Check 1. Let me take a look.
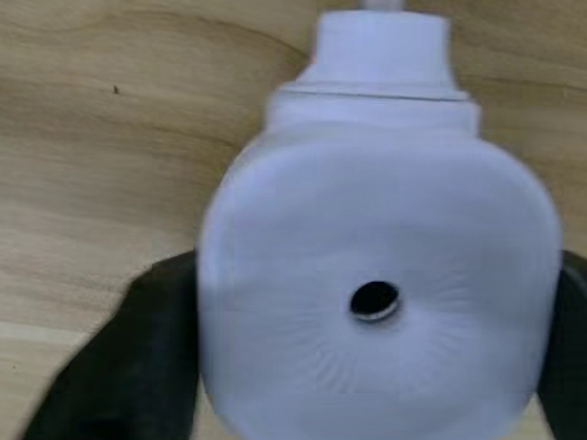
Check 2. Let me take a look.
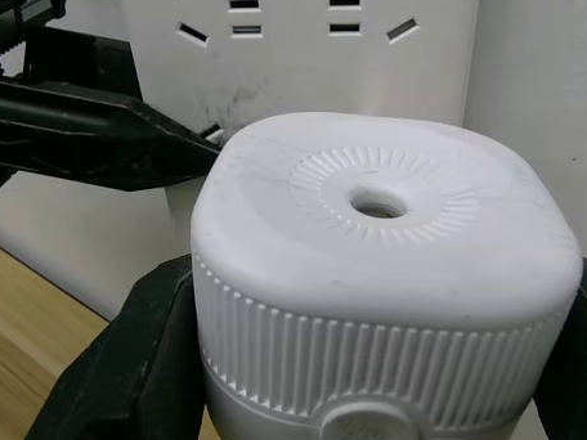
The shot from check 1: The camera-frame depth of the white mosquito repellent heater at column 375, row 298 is 83 mm.
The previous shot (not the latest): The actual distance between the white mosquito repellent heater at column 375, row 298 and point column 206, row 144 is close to 50 mm.
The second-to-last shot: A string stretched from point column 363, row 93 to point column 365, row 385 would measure 47 mm.
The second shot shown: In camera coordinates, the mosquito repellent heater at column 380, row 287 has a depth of 60 mm.
